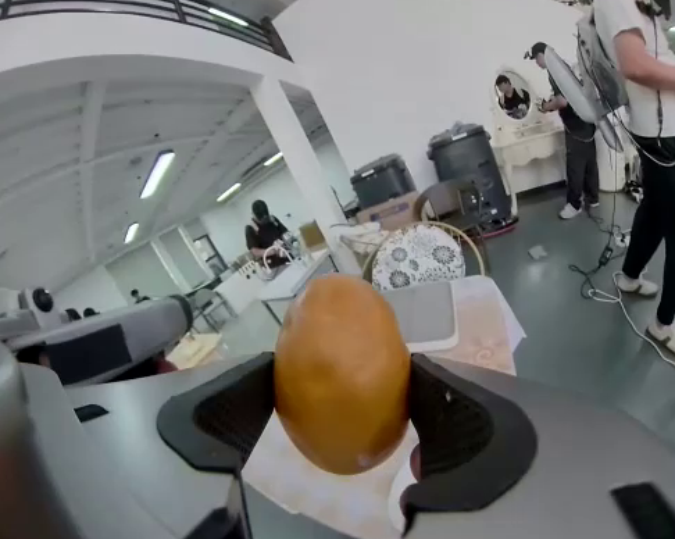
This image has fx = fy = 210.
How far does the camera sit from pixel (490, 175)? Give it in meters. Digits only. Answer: 1.432
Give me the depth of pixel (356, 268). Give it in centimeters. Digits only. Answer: 220.2
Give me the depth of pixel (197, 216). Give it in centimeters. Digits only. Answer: 475.6
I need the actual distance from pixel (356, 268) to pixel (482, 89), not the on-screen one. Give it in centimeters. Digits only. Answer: 240.7
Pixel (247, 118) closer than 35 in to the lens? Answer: No
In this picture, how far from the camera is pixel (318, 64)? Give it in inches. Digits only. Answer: 73.5
